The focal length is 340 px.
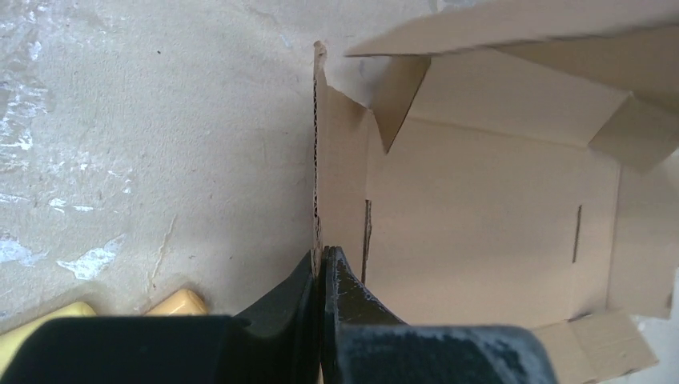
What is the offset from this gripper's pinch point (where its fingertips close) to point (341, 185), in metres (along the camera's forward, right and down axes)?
(0.070, 0.006, -0.030)

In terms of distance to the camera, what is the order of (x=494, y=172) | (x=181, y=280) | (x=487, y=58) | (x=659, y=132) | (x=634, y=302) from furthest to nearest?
(x=634, y=302)
(x=659, y=132)
(x=494, y=172)
(x=487, y=58)
(x=181, y=280)

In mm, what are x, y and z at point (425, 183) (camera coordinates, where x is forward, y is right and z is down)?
(258, 60, -9)

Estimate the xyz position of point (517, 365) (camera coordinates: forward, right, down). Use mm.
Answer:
(32, 16, 16)

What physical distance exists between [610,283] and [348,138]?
36.3 centimetres

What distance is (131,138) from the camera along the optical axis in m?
0.177

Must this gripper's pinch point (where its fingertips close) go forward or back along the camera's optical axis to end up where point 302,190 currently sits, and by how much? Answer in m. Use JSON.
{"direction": "forward", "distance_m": 0.072}

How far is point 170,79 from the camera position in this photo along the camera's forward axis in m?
0.182

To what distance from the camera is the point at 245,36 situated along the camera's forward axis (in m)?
0.197

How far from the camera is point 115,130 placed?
0.174 meters

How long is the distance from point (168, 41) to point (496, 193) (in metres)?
0.264

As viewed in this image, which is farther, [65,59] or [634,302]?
[634,302]

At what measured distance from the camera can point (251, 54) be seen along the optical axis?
199mm

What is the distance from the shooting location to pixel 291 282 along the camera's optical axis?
10.6cm

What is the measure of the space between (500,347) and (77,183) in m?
0.202

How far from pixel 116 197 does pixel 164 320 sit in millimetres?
175

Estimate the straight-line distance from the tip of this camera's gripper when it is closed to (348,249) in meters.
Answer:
0.078

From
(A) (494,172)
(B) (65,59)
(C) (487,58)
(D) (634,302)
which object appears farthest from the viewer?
(D) (634,302)

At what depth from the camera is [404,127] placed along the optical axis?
0.807 ft

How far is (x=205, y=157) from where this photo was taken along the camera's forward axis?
0.194 meters

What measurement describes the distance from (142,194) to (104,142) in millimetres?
31

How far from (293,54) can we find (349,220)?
10.9cm

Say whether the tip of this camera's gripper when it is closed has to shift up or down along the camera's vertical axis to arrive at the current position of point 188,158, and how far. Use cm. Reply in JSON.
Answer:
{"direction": "up", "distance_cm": 4.5}

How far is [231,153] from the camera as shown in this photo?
0.200 metres

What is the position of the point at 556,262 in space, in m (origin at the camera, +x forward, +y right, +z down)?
(0.338, 0.210, 0.067)

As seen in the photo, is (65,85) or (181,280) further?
(181,280)

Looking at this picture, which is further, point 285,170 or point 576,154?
point 576,154
